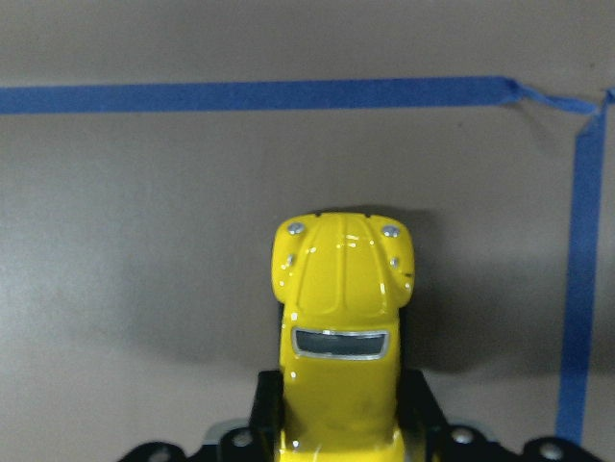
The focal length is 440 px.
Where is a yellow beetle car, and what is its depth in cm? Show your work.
Location: (341, 309)
Edge pixels: (281, 337), (400, 337)
Size in the image = 400 - 281 = 119 px
True size: about 3.8 cm
Distance = focal length * true size / size in the image = 440 * 3.8 / 119 = 14.1 cm
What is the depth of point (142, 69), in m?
0.167
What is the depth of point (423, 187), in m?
0.166
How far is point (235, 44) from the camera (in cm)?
16.4
